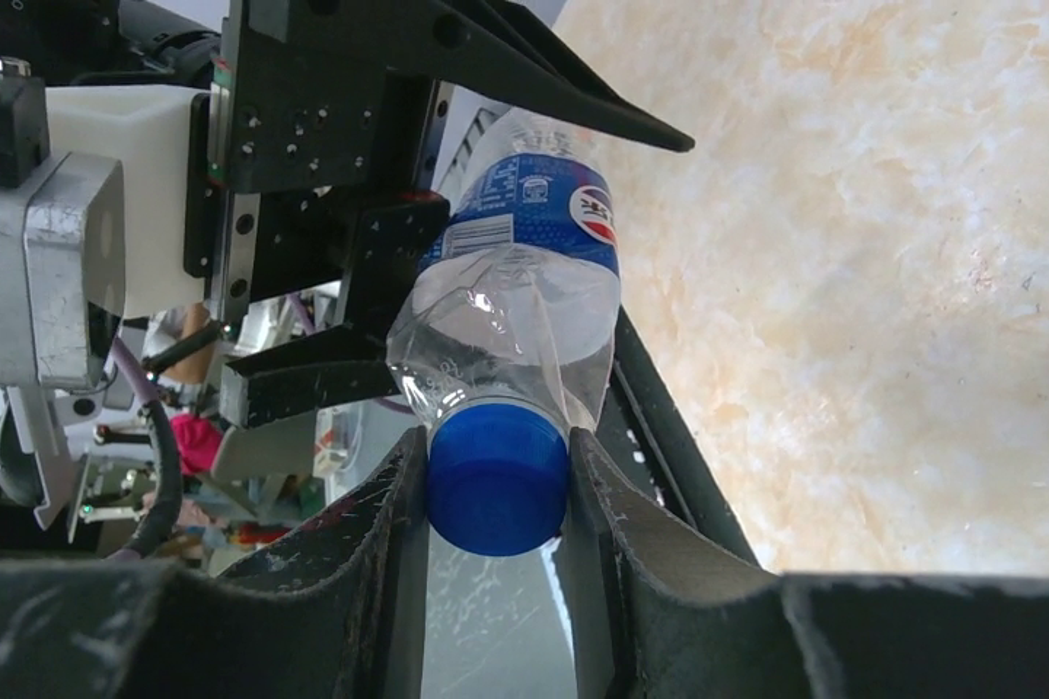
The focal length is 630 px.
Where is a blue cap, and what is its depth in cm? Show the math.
Location: (500, 465)
Edges: (498, 404), (498, 555)
Size in the image = 555 - 404 = 151 px
Actual size ≈ 3.3 cm
Depth = focal length · actual size / size in the image = 630 · 3.3 / 151 = 13.8 cm
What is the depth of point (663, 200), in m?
0.45
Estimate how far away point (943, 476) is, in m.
0.27
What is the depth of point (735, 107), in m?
0.41
